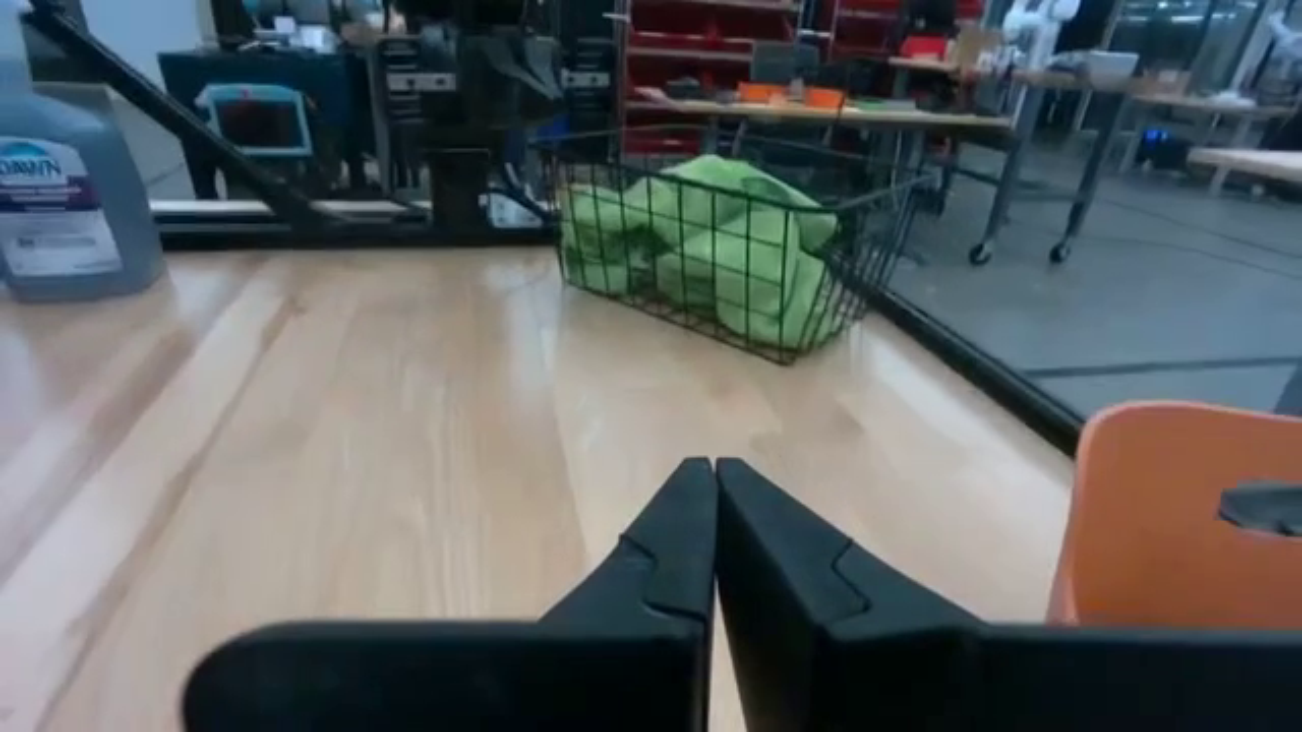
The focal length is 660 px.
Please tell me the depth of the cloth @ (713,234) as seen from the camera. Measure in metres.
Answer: The depth is 0.471 metres.
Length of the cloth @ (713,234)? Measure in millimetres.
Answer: That's around 224 millimetres.
